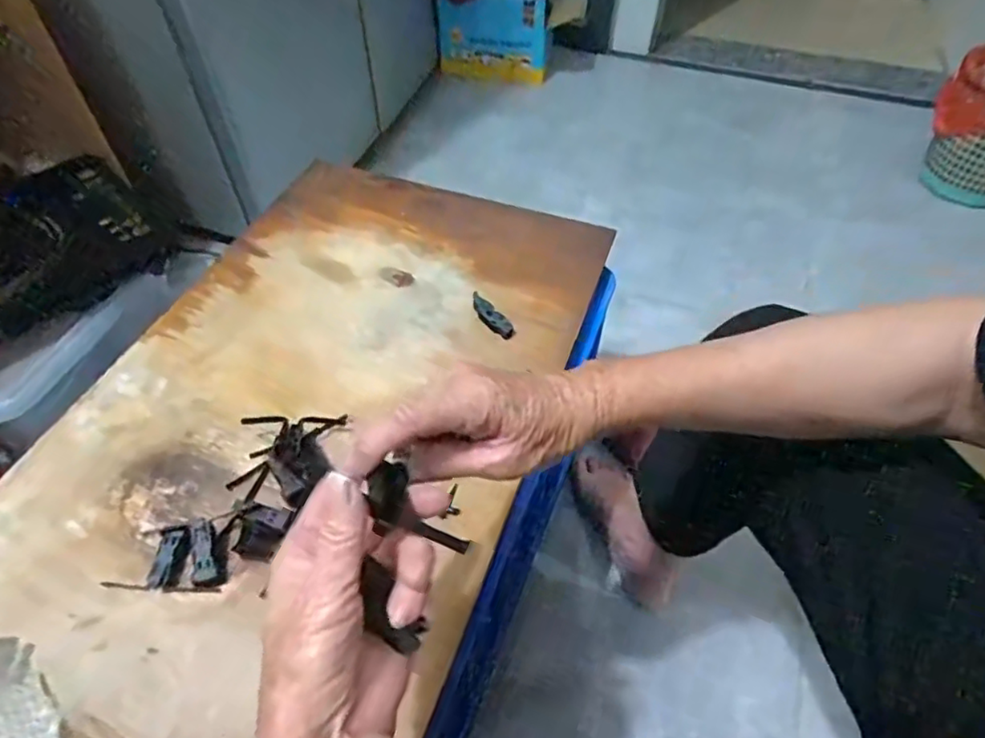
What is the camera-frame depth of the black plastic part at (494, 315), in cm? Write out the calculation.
Edges: (472, 294), (514, 335)
Real span parallel to the image plane ~ 5.9 cm
Span in pixels = sqrt((514 - 472)**2 + (335 - 294)**2) = 59 px
Focal length ~ 600 px
Distance from the camera = focal length * real span / span in pixels = 600 * 5.9 / 59 = 60.0 cm
